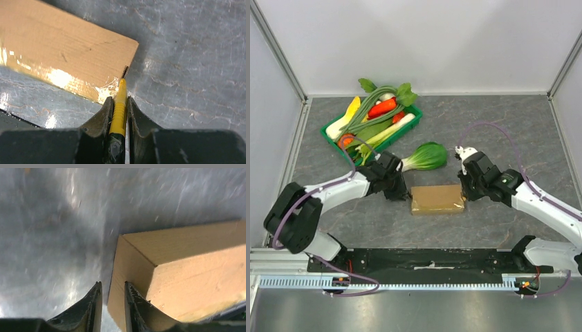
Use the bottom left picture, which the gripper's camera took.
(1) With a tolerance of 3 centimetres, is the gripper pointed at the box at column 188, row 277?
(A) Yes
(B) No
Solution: (B)
